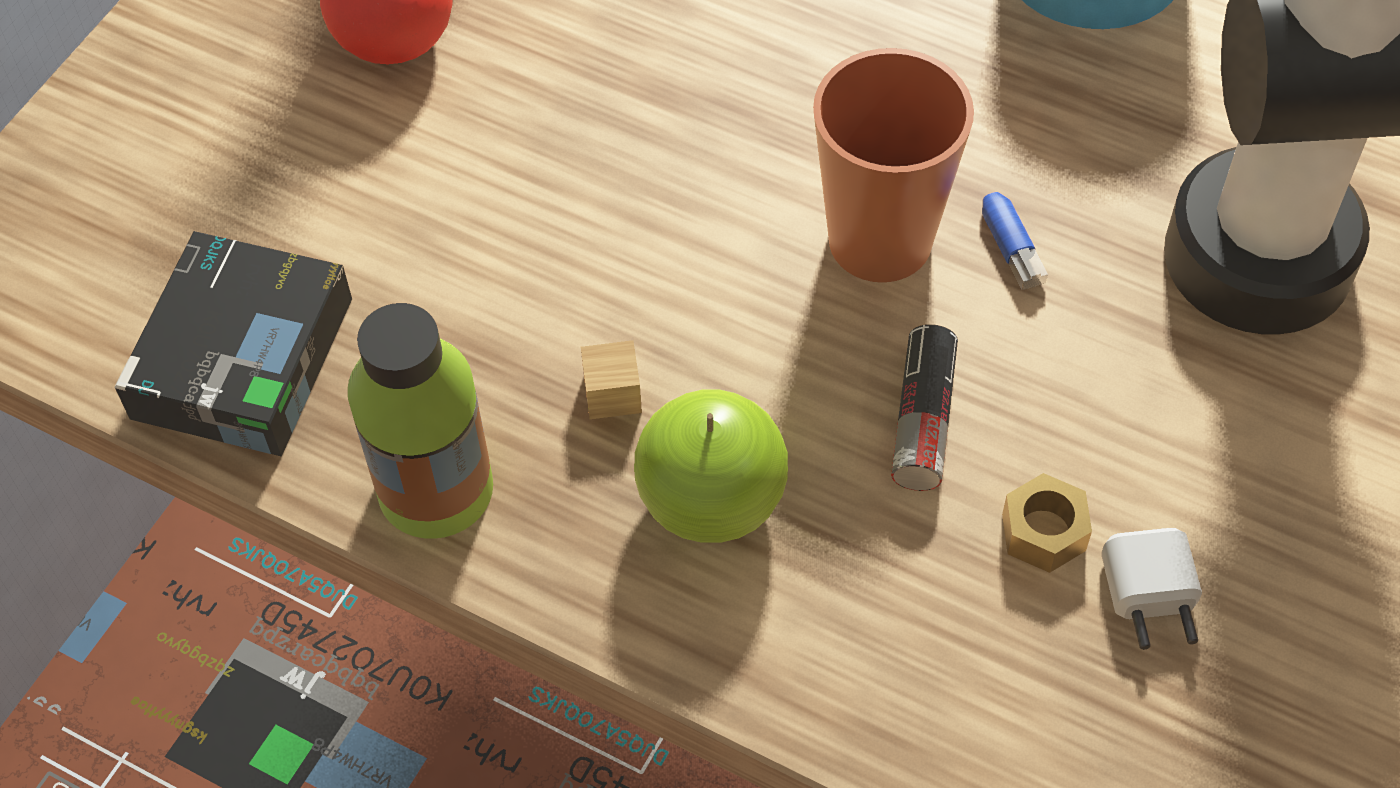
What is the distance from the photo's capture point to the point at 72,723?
1738 mm

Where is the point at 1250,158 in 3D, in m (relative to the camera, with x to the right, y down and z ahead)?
(0.223, -0.096, 0.841)

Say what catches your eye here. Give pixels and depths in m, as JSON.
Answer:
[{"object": "cup", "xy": [888, 130], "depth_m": 0.901}, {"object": "nut", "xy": [1054, 502], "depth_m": 0.846}]

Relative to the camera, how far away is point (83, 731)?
1.734 meters

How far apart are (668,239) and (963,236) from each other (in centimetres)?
13.2

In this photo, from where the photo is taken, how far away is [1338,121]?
787 mm

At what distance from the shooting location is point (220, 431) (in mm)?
867

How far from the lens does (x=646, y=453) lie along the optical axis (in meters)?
0.817

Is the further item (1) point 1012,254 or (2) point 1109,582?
(1) point 1012,254

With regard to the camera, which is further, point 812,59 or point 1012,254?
point 812,59

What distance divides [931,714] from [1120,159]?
0.291 m

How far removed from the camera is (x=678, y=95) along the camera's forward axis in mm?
974

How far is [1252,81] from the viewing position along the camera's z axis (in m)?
0.793

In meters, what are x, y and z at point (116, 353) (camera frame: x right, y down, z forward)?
(-0.254, -0.018, 0.901)

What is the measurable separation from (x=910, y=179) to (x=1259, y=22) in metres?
0.148

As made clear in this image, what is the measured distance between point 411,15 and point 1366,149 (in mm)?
442

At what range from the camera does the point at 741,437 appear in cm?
80.9

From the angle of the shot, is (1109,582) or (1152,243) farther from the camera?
(1152,243)
